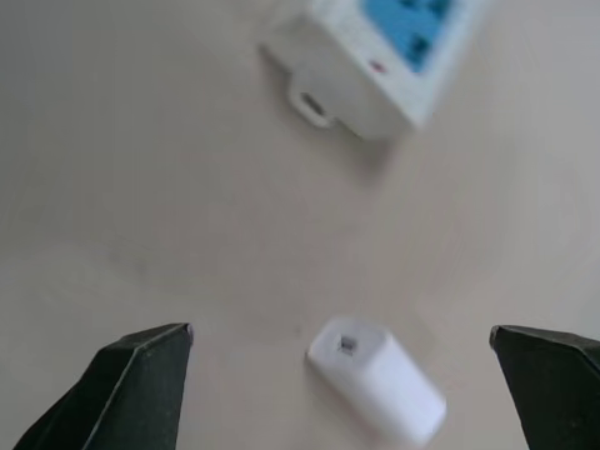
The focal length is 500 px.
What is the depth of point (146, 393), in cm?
7.7
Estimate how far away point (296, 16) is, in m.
0.16
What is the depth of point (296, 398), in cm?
21.0
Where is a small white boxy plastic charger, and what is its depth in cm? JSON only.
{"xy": [376, 381], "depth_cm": 18.8}
